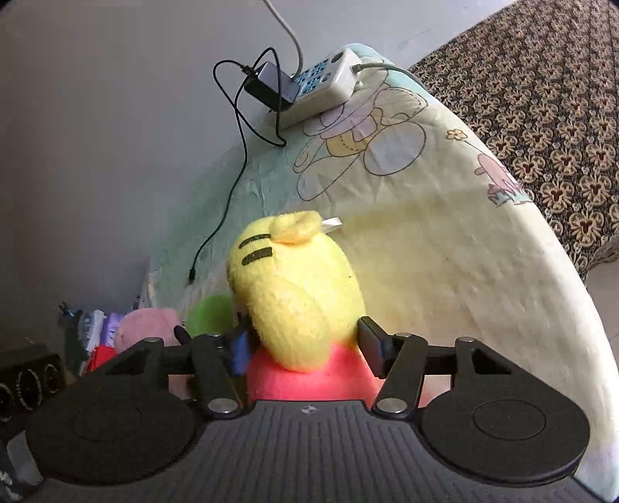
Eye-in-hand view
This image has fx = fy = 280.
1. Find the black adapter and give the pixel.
(271,87)
